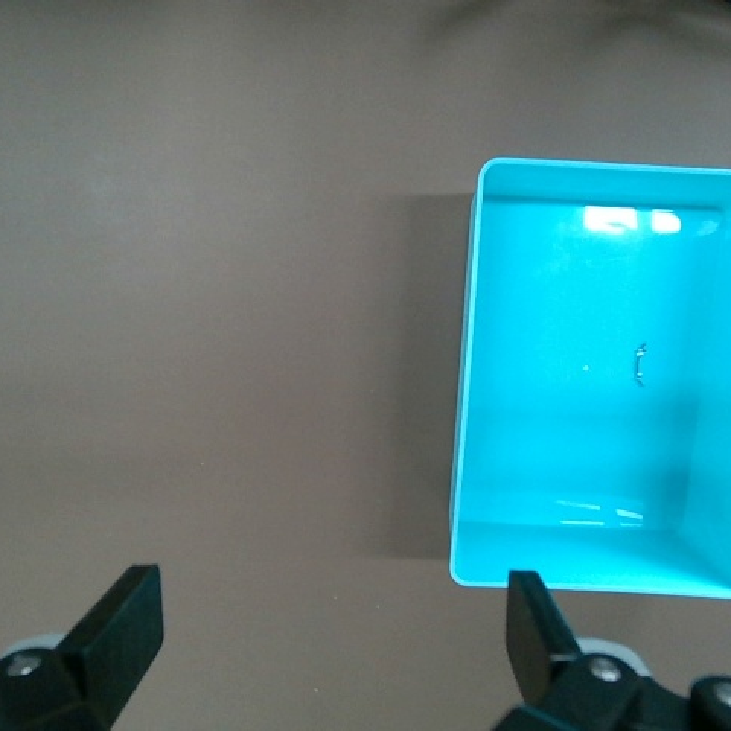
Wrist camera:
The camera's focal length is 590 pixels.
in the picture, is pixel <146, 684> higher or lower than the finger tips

Lower

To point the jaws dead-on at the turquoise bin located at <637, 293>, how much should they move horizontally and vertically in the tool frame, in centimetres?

24.3 cm right, 8.4 cm up

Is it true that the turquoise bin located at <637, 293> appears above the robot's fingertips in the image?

Yes

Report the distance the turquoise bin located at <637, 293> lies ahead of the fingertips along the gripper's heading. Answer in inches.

About 14.3 in

